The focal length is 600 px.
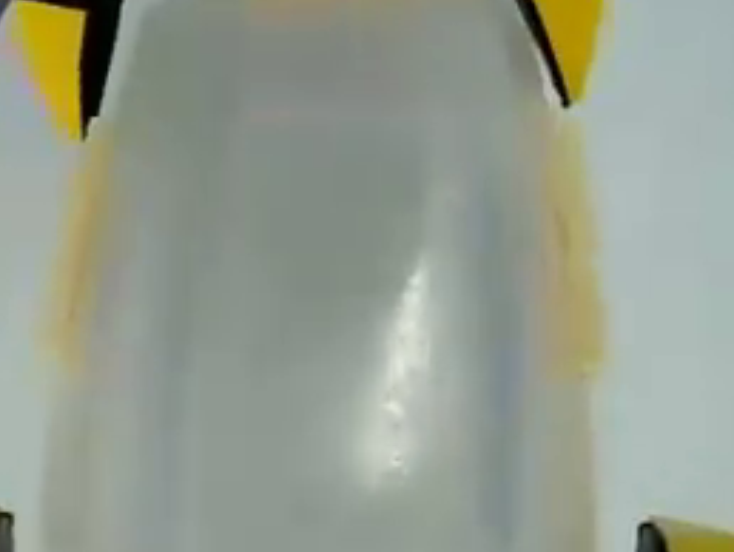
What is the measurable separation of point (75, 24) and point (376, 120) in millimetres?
122

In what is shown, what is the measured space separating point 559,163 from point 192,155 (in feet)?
0.452

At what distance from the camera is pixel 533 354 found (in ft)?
0.613

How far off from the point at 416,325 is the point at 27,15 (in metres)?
0.146

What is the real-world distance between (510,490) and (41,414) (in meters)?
0.155

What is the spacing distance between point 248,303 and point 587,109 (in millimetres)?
151

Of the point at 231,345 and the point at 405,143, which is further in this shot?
the point at 405,143

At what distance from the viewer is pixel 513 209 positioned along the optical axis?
20.7 cm

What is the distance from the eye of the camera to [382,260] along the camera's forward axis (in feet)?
0.656

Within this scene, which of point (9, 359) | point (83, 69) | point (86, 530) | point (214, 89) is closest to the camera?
point (83, 69)

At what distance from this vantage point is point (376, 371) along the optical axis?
186mm

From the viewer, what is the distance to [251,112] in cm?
22.4

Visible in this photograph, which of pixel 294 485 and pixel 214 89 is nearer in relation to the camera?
pixel 294 485

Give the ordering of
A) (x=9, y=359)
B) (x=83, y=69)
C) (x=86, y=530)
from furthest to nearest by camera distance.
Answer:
1. (x=9, y=359)
2. (x=86, y=530)
3. (x=83, y=69)

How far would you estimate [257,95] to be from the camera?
228 millimetres

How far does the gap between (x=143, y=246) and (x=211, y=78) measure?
0.078 m

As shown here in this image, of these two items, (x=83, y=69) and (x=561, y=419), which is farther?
(x=561, y=419)

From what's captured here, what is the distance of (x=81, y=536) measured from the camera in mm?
163

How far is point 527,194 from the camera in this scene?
0.209 m

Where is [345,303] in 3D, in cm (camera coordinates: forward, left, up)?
(19.4, 0.7, -0.9)

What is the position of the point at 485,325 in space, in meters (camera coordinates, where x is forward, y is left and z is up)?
(0.191, -0.038, -0.016)

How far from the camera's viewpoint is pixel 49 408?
0.180 meters

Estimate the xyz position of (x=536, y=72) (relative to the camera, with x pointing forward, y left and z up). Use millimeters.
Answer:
(232, -71, 83)
